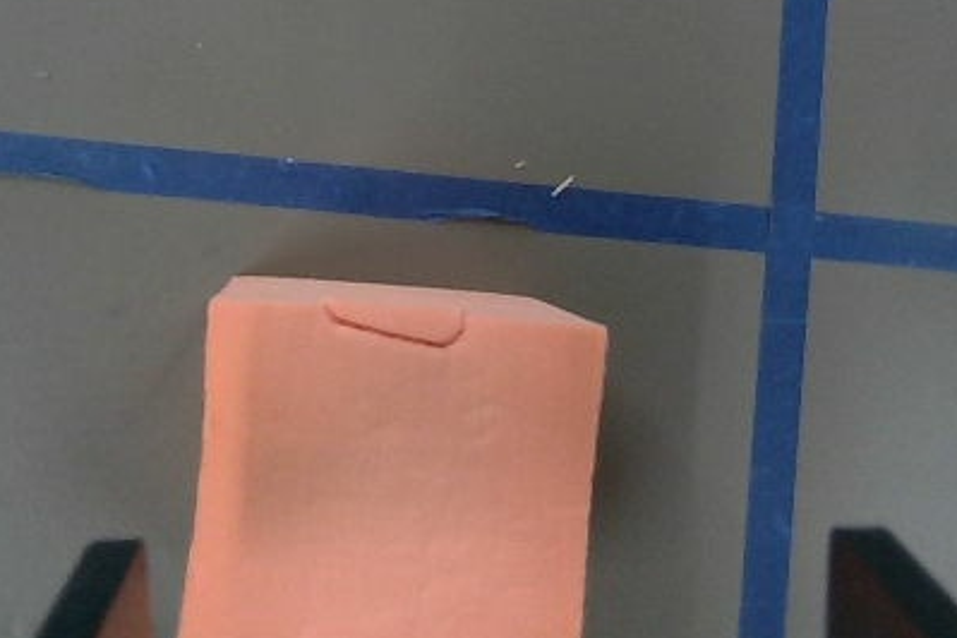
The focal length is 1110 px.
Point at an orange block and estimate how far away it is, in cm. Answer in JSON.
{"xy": [401, 432], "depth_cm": 16.7}
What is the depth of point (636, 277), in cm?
23.1
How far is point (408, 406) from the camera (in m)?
0.168
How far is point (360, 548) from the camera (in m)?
0.166
